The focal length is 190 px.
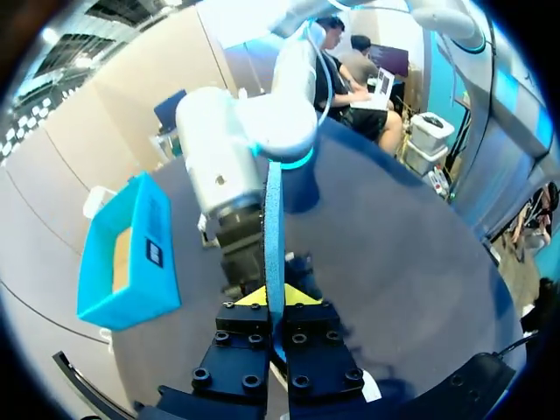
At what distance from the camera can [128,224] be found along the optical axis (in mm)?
505

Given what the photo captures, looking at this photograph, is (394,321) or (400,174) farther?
(400,174)

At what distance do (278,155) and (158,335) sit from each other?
442 mm

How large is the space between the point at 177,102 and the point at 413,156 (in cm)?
205.6

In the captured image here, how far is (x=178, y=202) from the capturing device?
521 mm

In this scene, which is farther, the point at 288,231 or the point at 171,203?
the point at 171,203

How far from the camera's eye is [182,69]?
127.4 cm

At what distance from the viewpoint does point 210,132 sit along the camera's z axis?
20.8 cm

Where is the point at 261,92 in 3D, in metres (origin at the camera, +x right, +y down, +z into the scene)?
(-0.181, -1.266, 1.623)

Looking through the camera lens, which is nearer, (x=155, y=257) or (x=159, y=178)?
(x=155, y=257)

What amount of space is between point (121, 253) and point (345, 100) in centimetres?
139.9

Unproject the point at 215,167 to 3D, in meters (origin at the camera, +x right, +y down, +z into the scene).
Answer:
(-0.075, -0.056, 0.208)

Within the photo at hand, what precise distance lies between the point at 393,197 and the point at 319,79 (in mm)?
917

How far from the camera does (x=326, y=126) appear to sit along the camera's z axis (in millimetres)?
585

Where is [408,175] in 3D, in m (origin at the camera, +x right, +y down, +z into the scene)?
(0.334, -0.100, 0.386)

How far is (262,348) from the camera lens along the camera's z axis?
0.06 m

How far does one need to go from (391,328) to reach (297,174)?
0.41 metres

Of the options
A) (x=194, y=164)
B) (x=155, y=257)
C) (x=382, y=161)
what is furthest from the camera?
(x=382, y=161)

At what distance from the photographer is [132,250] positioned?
25.7 centimetres

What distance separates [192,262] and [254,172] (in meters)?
0.28

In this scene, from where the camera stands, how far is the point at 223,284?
0.33m

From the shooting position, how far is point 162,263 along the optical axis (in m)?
0.34

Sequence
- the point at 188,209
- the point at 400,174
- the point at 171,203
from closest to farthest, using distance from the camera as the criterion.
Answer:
the point at 400,174
the point at 188,209
the point at 171,203
